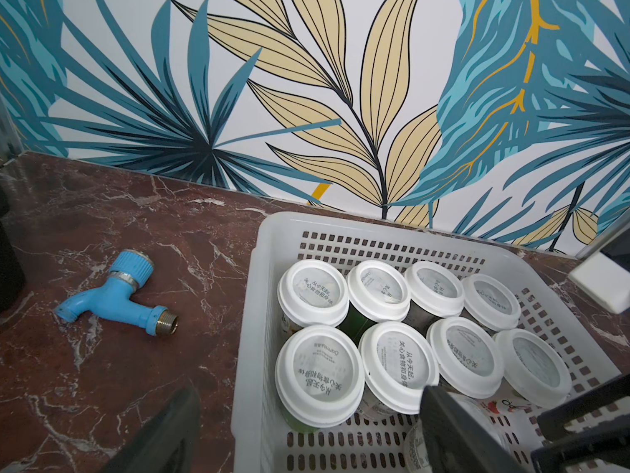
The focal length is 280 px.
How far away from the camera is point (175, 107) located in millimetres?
436

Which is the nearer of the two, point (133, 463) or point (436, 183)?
point (133, 463)

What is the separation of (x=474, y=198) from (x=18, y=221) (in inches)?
28.94

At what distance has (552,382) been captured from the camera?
275 mm

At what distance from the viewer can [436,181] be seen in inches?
21.77

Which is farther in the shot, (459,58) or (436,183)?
(436,183)

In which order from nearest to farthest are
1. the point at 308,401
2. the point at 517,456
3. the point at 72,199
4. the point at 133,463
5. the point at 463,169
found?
the point at 133,463 < the point at 308,401 < the point at 517,456 < the point at 72,199 < the point at 463,169

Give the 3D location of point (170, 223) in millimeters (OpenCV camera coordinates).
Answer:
(-209, -18, 400)

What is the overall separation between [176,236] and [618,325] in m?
0.765

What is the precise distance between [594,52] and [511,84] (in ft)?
0.390

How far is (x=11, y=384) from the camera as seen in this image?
22.6 centimetres

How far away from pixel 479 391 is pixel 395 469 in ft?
0.328

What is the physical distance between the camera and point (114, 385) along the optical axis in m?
0.246

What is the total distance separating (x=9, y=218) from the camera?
33.7 centimetres

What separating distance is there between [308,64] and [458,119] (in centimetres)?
26.7

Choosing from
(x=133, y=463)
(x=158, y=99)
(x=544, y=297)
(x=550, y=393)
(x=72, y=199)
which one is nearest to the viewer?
(x=133, y=463)

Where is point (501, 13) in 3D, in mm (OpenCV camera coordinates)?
(260, -291, 399)

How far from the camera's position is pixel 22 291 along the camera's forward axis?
28.0 centimetres

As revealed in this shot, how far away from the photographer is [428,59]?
426mm

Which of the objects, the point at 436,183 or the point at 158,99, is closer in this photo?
the point at 158,99

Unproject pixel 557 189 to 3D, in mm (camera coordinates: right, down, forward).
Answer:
(495, -89, 585)

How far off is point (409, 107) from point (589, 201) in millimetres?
467

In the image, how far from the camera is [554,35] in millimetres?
420
